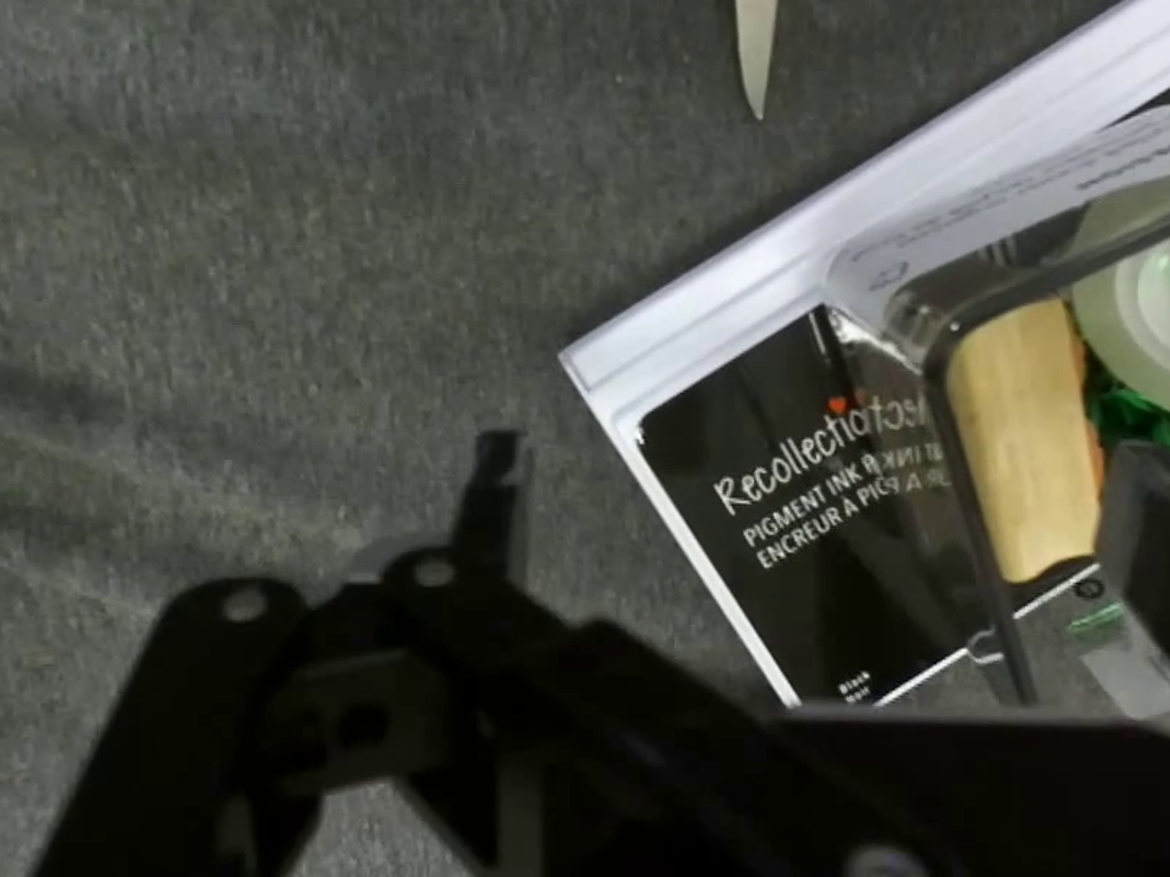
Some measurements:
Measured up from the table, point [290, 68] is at 0.0 cm.
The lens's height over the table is 23.3 cm.
